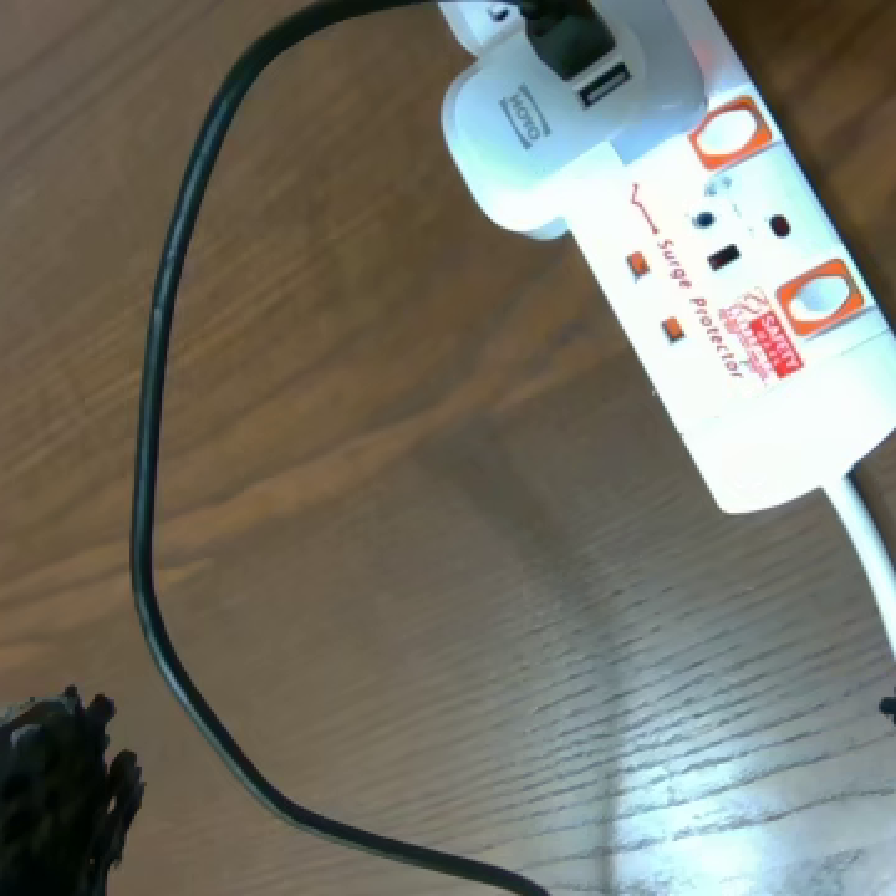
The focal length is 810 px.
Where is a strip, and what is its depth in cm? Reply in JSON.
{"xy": [745, 284], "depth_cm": 23.0}
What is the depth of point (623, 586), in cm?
27.8
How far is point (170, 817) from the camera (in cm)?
36.3
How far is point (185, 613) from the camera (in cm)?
34.7
